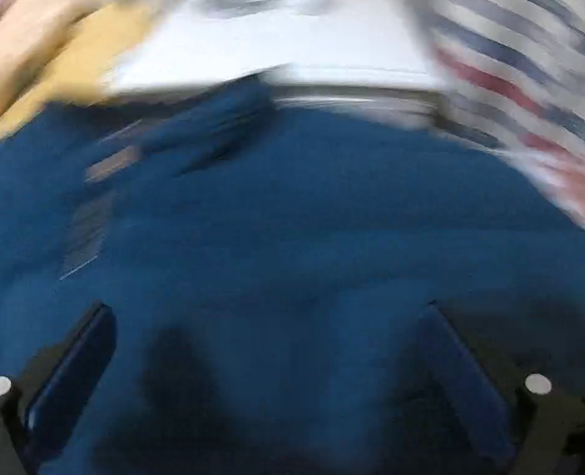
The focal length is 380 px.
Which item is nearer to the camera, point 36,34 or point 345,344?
point 345,344

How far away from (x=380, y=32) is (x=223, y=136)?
0.559 metres

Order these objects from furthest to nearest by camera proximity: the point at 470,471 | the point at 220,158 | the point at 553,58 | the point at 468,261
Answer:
the point at 553,58, the point at 220,158, the point at 468,261, the point at 470,471

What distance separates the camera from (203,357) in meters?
0.148

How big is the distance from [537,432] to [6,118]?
0.800 metres

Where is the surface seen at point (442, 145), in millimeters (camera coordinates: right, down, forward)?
(93, -55, 217)

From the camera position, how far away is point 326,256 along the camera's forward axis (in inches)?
6.86

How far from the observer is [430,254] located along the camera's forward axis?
0.170 m

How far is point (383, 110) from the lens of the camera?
0.571 meters

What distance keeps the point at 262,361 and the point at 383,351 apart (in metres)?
0.049

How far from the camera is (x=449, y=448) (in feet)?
0.389

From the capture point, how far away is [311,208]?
7.45 inches

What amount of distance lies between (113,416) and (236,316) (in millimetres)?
69

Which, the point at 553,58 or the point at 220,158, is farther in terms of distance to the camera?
the point at 553,58

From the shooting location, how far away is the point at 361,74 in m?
0.541

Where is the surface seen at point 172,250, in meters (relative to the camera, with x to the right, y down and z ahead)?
(-0.058, 0.007, 0.179)

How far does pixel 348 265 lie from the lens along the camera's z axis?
0.171 m

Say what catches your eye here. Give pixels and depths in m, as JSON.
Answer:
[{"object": "jacket", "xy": [270, 227], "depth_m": 0.184}]
